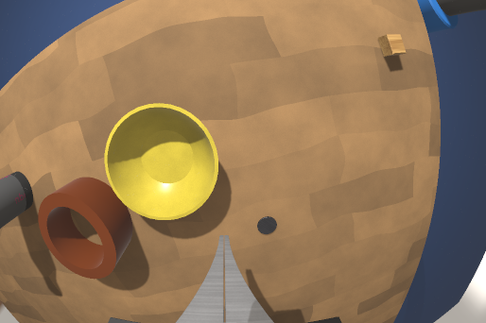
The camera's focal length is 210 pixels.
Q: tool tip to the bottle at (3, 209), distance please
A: 26.2 centimetres.
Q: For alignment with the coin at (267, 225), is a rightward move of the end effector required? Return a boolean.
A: True
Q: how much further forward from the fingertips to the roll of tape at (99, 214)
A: 3.0 centimetres.
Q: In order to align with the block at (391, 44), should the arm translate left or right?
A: Right.
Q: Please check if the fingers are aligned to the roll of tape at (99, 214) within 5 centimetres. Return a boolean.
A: False
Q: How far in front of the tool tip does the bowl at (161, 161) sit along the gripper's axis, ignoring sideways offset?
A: 7.2 centimetres.
